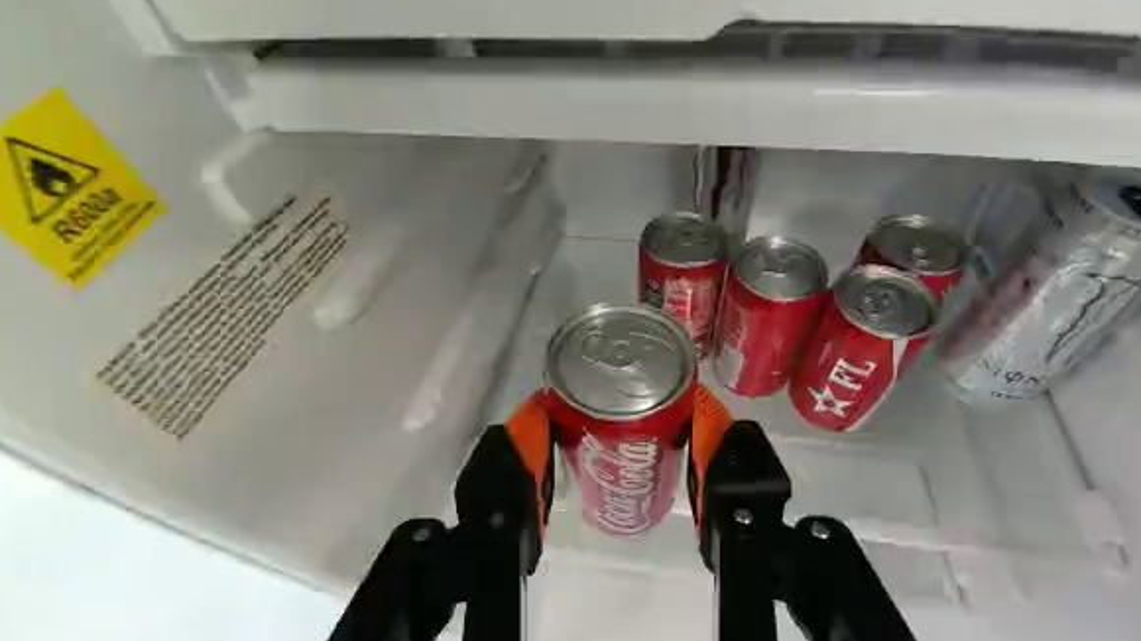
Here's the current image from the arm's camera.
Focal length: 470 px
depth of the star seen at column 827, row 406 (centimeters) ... 29.6
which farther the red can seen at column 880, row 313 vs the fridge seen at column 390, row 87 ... red can
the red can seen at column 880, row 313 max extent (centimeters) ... 10.9
